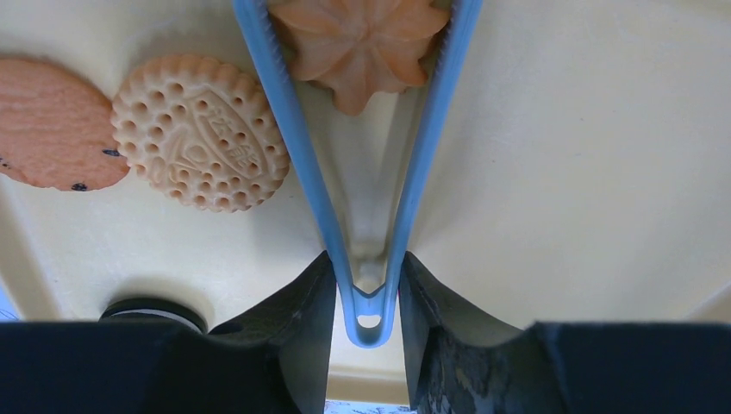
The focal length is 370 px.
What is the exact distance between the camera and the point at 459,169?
0.125 meters

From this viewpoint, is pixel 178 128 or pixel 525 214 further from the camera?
pixel 525 214

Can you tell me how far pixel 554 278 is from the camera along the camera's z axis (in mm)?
164

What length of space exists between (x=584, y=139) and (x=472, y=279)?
73 millimetres

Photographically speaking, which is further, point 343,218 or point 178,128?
point 343,218

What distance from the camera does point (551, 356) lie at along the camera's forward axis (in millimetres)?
32

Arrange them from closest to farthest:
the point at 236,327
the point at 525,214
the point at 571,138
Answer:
the point at 236,327
the point at 571,138
the point at 525,214

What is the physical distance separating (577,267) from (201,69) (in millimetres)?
160

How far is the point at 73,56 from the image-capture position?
0.096m

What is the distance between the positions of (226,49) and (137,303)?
0.399 ft

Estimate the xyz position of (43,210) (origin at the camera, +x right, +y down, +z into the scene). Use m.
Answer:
(-0.113, 0.000, 0.128)

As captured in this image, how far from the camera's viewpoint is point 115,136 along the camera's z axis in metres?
0.101

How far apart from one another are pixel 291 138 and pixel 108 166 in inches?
2.33

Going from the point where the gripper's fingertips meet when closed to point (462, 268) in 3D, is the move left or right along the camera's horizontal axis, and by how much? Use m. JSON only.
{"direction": "right", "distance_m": 0.040}

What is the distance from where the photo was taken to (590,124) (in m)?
0.115

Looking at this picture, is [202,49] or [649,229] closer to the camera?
[202,49]

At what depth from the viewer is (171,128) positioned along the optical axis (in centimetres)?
10.1

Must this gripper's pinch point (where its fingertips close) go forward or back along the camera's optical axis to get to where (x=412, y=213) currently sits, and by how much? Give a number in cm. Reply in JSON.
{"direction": "back", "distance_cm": 2.3}

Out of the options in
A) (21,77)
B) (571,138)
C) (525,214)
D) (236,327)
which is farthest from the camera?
(525,214)

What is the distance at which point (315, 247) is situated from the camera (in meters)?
0.146

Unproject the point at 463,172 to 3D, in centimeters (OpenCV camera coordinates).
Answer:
(3.2, -1.3, 12.6)

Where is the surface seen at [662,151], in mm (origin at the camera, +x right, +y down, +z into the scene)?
(98, -20, 123)

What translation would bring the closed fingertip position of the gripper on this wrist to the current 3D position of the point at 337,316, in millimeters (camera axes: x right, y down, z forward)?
(-14, 30, 24)

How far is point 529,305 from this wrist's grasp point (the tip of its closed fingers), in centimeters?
8.7

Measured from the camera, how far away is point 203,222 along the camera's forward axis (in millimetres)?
135

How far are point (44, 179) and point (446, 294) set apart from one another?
0.411 feet

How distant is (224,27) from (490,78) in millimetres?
72
